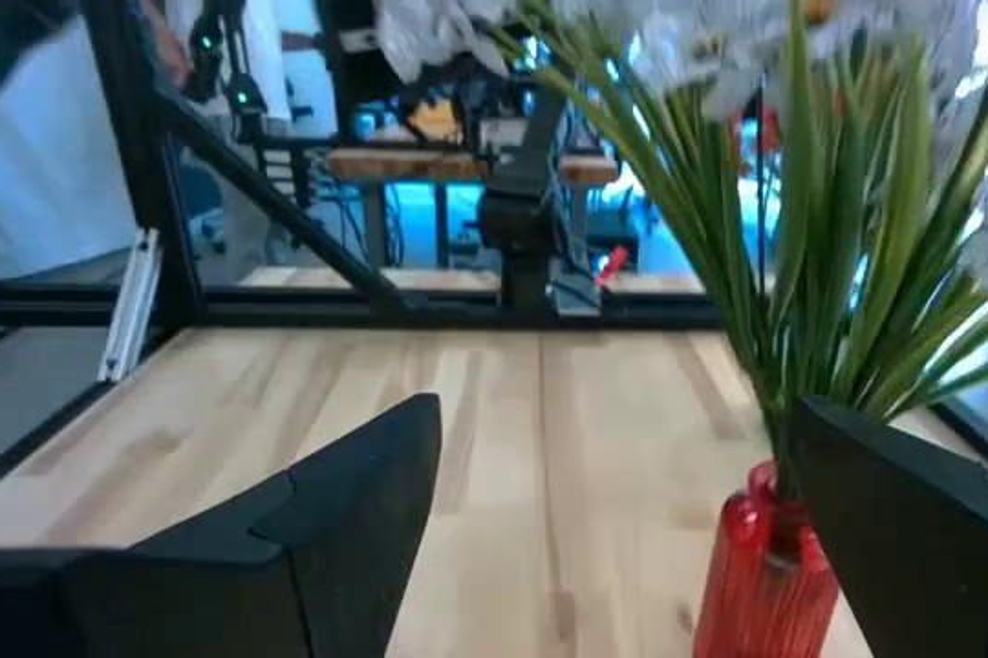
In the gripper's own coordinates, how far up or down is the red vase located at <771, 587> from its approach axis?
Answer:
0.111 metres down
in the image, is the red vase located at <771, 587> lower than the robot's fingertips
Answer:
yes
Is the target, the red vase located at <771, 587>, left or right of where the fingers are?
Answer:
right
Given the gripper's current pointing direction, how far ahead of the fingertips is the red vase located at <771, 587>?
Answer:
0.073 metres
